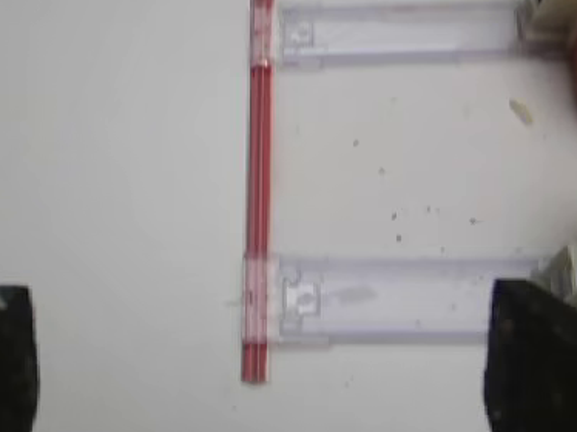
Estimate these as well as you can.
Query: please estimate depth for the point at (281, 60)
Use centimeters.
Result: 37.5
Query: Determine whether the point at (236, 53) is located at a distance greater than 80 cm from the camera.
Result: no
Query: The point at (573, 301) closer than 12 cm to the lens?
Result: no
Query: Distance of the point at (375, 90) from the lens? Use centimeters.
Result: 36.5
Query: What is the distance between the camera and the point at (347, 101)? Use centimeters.
Result: 36.4
Query: Report the point-to-point distance between the point at (347, 101) and the point at (236, 53). Use centimeters.
Result: 6.3
Query: Give the 3D distance separating the point at (73, 309) and the point at (292, 122). Use centimeters.
Result: 13.2
Query: Give me the depth of the point at (292, 122). Use centimeters.
Result: 36.0
